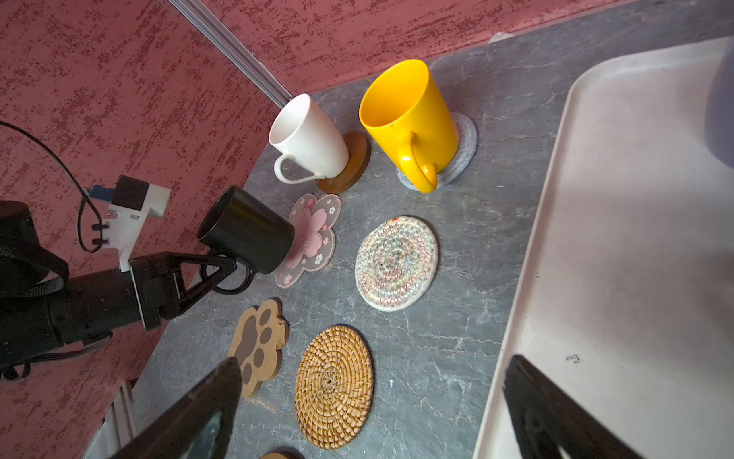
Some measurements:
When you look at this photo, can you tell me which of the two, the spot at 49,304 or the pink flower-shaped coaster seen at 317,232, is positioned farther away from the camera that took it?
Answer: The pink flower-shaped coaster seen at 317,232 is further.
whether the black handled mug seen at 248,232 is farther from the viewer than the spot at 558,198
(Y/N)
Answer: Y
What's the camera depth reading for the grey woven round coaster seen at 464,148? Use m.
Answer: Roughly 0.313 metres from the viewpoint.
